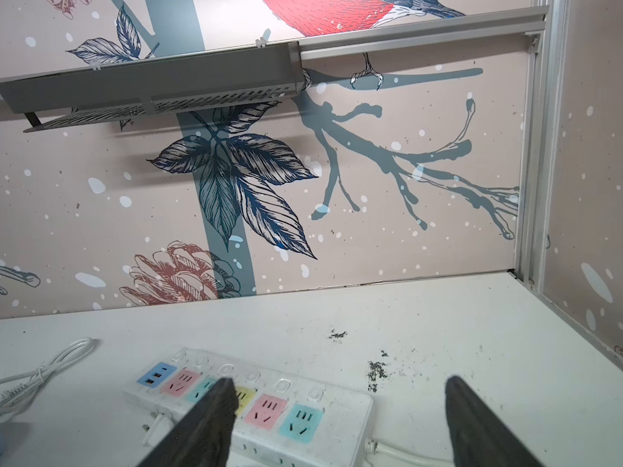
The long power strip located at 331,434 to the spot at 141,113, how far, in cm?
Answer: Approximately 44.7 cm
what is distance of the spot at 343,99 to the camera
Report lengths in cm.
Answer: Approximately 51.9 cm
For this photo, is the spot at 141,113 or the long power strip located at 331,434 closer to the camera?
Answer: The long power strip located at 331,434
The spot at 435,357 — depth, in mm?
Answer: Approximately 363 mm
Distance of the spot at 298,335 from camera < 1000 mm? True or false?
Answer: True
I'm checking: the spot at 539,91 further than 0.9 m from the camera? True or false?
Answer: False
